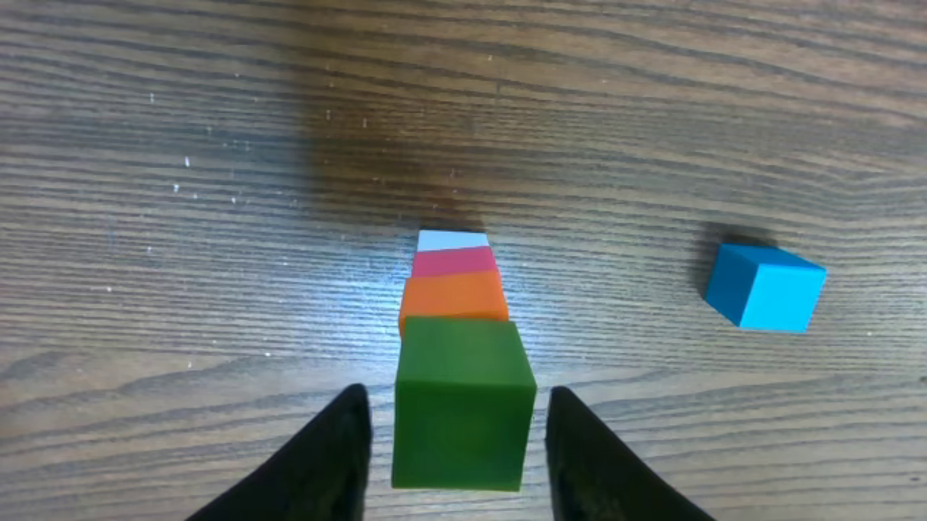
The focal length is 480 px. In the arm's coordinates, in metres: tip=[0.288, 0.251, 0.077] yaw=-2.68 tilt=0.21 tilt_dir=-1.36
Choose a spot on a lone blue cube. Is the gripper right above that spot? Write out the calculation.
Lone blue cube: at (765, 284)
Spot straight below the gripper: (462, 410)
Offset right in the picture: about 0.110 m
Offset up in the picture: about 0.006 m
Picture right, in the arm's axes = (cos(yaw), sin(yaw)) = (cos(-2.68), sin(-2.68)) = (-0.895, -0.445)
Picture up, in the arm's axes = (-sin(yaw), cos(yaw)) = (0.445, -0.895)
Move = offset right * picture right + offset up * picture up = 0.110 * (-0.895, -0.445) + 0.006 * (0.445, -0.895) = (-0.096, -0.054) m
Goal = tip + move = (0.288, 0.251) + (-0.096, -0.054) = (0.192, 0.197) m
Distance to move = sqrt((-0.096)^2 + (-0.054)^2) = 0.110 m
Lined up (within 0.02 m)? 0.110 >= 0.02, so no
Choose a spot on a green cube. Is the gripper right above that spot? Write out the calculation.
Green cube: at (462, 405)
Spot straight below the gripper: (462, 410)
Offset right in the picture: about -0.001 m
Offset up in the picture: about 0.011 m
Picture right, in the arm's axes = (cos(yaw), sin(yaw)) = (cos(-2.68), sin(-2.68)) = (-0.895, -0.445)
Picture up, in the arm's axes = (-sin(yaw), cos(yaw)) = (0.445, -0.895)
Move = offset right * picture right + offset up * picture up = -0.001 * (-0.895, -0.445) + 0.011 * (0.445, -0.895) = (0.006, -0.009) m
Goal = tip + move = (0.288, 0.251) + (0.006, -0.009) = (0.294, 0.242) m
Distance to move = sqrt(0.006^2 + (-0.009)^2) = 0.011 m
Lined up (within 0.02 m)? 0.011 < 0.02, so yes
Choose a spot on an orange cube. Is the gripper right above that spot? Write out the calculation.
Orange cube: at (452, 295)
Spot straight below the gripper: (462, 410)
Offset right in the picture: about -0.003 m
Offset up in the picture: about 0.017 m
Picture right, in the arm's axes = (cos(yaw), sin(yaw)) = (cos(-2.68), sin(-2.68)) = (-0.895, -0.445)
Picture up, in the arm's axes = (-sin(yaw), cos(yaw)) = (0.445, -0.895)
Move = offset right * picture right + offset up * picture up = -0.003 * (-0.895, -0.445) + 0.017 * (0.445, -0.895) = (0.010, -0.014) m
Goal = tip + move = (0.288, 0.251) + (0.010, -0.014) = (0.298, 0.237) m
Distance to move = sqrt(0.010^2 + (-0.014)^2) = 0.017 m
Lined up (within 0.02 m)? 0.017 < 0.02, so yes
